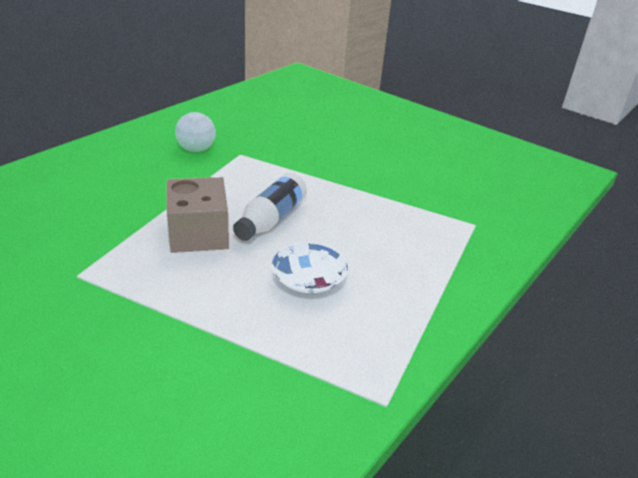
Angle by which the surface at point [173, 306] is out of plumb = 90 deg
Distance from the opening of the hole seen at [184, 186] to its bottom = 0.7cm
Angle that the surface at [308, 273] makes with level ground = 0 deg
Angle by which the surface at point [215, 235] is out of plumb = 0 deg
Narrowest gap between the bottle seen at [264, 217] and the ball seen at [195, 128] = 17.3cm
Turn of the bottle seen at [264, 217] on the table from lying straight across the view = 62 deg
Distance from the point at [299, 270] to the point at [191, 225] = 15.2cm
